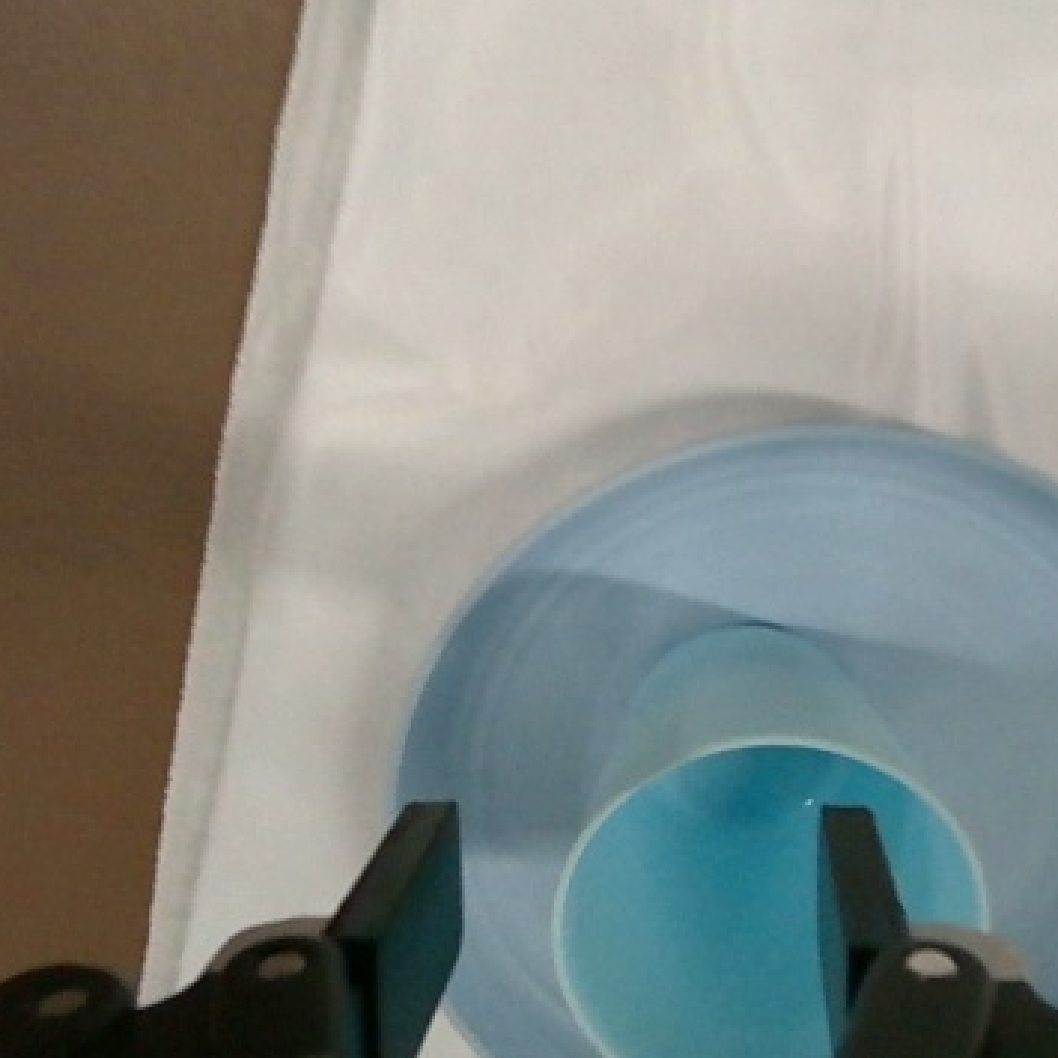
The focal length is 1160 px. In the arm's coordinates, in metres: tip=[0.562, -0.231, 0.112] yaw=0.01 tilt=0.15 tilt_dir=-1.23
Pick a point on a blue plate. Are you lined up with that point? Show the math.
Blue plate: at (1005, 630)
Going straight down, the gripper lands at: (636, 774)
Gap right in the picture ≈ 0.088 m
Gap up in the picture ≈ -0.005 m (measured in the arm's xy plane; from this camera angle, the point appears above the landing spot)
Picture right, in the arm's axes = (cos(yaw), sin(yaw)) = (cos(0.01), sin(0.01)) = (1.000, 0.010)
Picture up, in the arm's axes = (-sin(yaw), cos(yaw)) = (-0.010, 1.000)
Move = gap right * picture right + gap up * picture up = 0.088 * (1.000, 0.010) + (-0.005) * (-0.010, 1.000) = (0.088, -0.004) m
New position = tip + move = (0.562, -0.231) + (0.088, -0.004) = (0.650, -0.235) m
Distance to move = sqrt(0.088^2 + (-0.004)^2) = 0.088 m
Lined up (within 0.02 m)? 0.088 >= 0.02, so no
